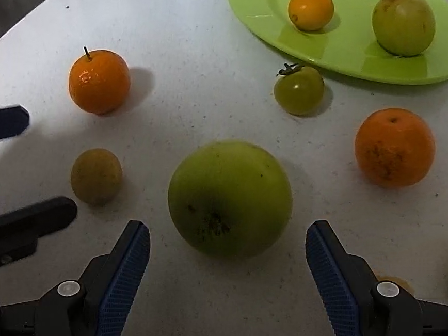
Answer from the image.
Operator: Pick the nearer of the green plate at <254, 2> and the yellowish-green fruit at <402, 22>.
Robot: The yellowish-green fruit.
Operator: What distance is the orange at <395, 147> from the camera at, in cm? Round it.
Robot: About 13 cm.
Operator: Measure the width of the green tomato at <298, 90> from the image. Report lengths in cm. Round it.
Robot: About 3 cm.
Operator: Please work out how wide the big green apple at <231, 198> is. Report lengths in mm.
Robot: About 48 mm.
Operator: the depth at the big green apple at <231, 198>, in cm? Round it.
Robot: About 11 cm.
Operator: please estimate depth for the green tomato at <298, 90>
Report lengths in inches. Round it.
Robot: About 7 in.
